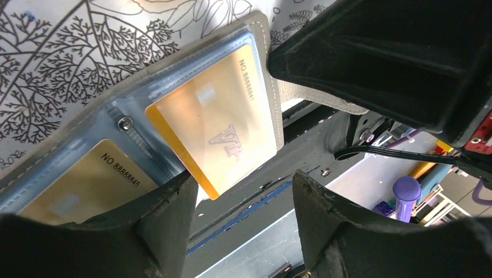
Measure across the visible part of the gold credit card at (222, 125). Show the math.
Real size ~ 5.8 cm
Opposite edges: (177, 155), (267, 98)
Apparent size = sqrt((267 - 177)**2 + (155 - 98)**2) = 107 px
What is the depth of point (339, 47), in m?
0.11
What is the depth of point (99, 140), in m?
0.10
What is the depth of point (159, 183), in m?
0.13
